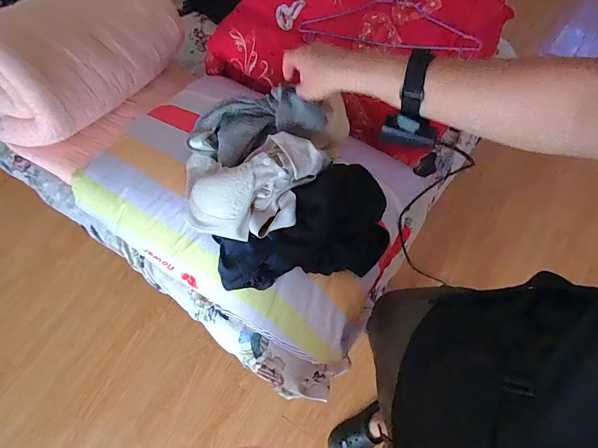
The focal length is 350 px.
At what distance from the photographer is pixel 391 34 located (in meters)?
0.777

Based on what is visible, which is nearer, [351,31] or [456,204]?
[351,31]

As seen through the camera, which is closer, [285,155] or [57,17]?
[285,155]

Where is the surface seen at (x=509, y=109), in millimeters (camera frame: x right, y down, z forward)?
(221, -121, 372)

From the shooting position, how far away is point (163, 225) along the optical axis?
0.683m

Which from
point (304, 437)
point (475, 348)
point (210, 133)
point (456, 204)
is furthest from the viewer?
point (456, 204)

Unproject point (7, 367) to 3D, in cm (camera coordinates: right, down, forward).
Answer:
(-107.2, 52.6, 129.8)

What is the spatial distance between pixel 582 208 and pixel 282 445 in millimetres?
1415

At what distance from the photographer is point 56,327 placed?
1349mm

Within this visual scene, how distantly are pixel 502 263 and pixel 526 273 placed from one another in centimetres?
9.6

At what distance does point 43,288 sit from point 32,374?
31.9 centimetres

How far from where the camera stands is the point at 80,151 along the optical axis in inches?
32.54

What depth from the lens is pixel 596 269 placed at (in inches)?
53.45

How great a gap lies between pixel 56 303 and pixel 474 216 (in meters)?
1.725

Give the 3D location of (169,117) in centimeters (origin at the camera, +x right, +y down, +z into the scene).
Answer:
(-28.3, -23.2, 77.0)

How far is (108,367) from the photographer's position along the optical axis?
131.7cm

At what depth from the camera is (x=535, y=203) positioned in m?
1.409

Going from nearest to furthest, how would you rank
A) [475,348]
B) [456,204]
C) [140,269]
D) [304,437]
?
1. [475,348]
2. [140,269]
3. [304,437]
4. [456,204]

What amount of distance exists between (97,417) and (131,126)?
1069 mm

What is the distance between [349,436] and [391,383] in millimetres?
806

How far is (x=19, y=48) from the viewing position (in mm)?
639

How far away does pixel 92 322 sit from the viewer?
135.6 cm

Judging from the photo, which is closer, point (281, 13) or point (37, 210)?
point (281, 13)
